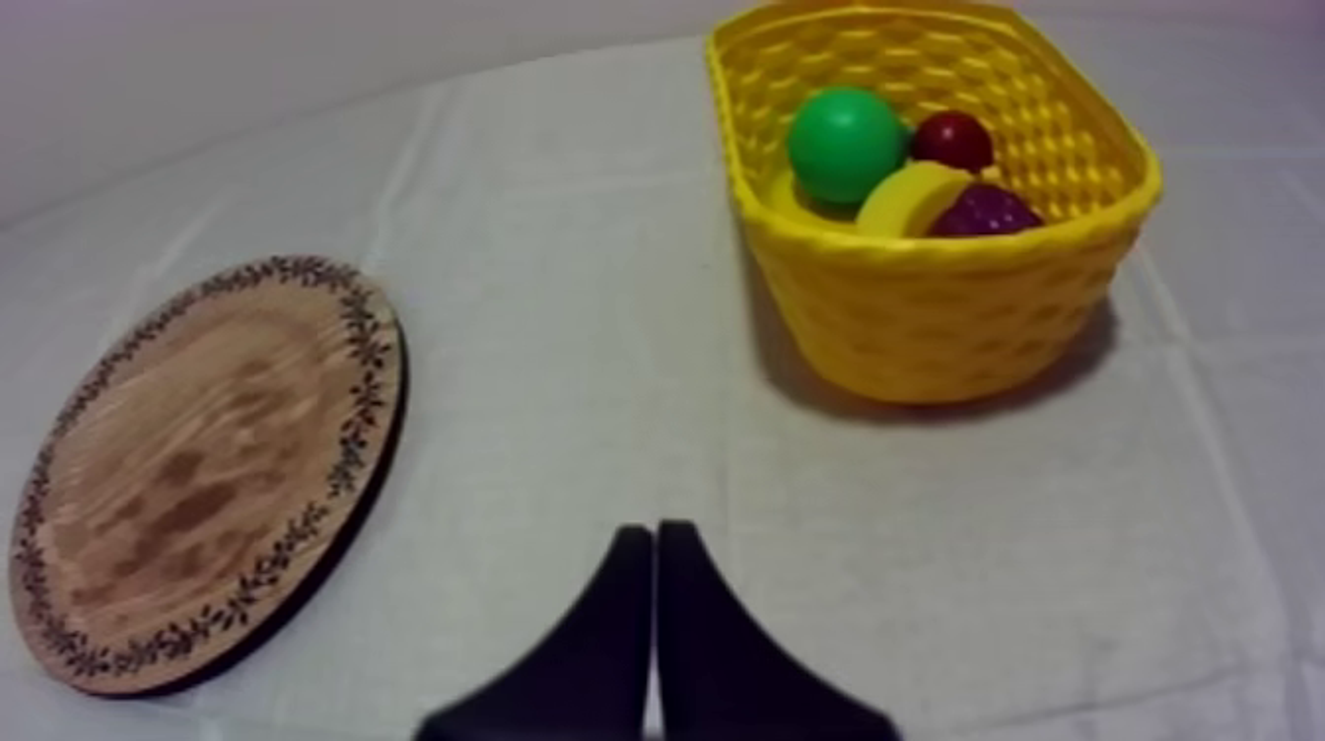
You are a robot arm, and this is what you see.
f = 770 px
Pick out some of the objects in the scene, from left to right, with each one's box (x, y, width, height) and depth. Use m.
- round wooden board: [10, 256, 392, 440]; 0.366 m
- yellow basket: [706, 0, 455, 404]; 0.269 m
- green ball: [787, 89, 122, 116]; 0.379 m
- yellow toy banana: [856, 162, 118, 74]; 0.357 m
- red ball: [911, 110, 83, 63]; 0.382 m
- purple toy grapes: [929, 183, 114, 53]; 0.327 m

